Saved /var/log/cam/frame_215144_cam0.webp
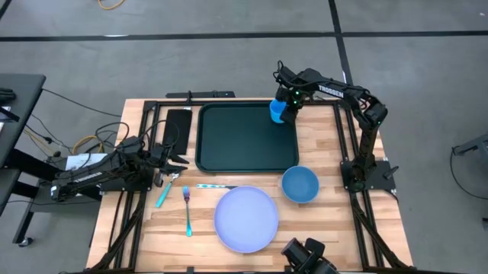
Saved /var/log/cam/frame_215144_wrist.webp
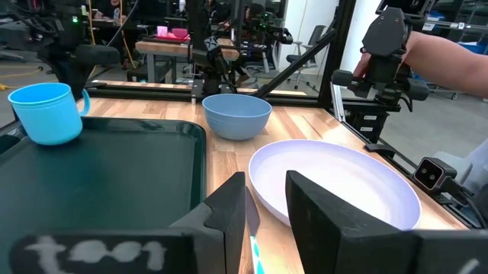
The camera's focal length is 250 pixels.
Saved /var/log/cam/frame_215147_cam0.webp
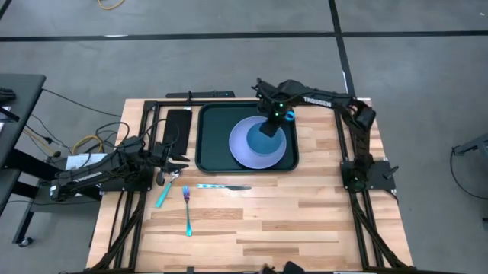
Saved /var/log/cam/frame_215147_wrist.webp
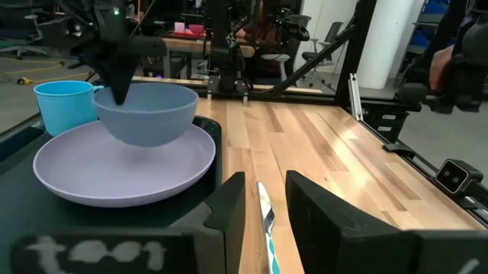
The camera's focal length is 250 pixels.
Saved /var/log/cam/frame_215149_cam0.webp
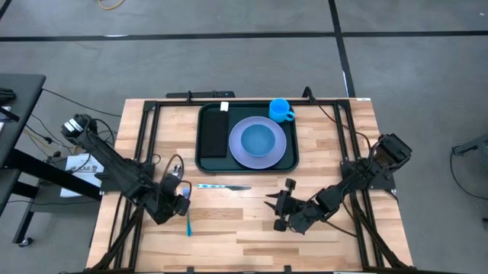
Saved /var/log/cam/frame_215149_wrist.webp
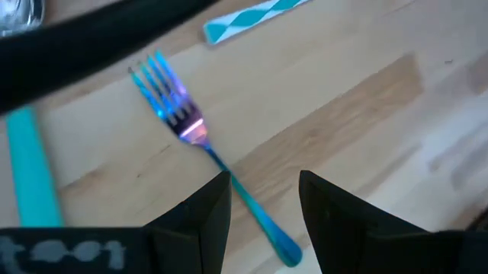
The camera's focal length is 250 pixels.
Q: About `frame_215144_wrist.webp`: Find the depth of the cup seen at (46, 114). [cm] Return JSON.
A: {"estimate_cm": 39.6}
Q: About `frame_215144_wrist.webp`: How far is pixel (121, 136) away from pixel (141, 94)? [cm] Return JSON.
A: {"estimate_cm": 26.5}
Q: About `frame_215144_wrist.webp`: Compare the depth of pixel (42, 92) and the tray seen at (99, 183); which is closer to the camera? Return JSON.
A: {"estimate": "tray seen at (99, 183)"}
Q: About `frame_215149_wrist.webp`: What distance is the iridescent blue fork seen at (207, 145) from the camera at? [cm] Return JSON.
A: {"estimate_cm": 18.6}
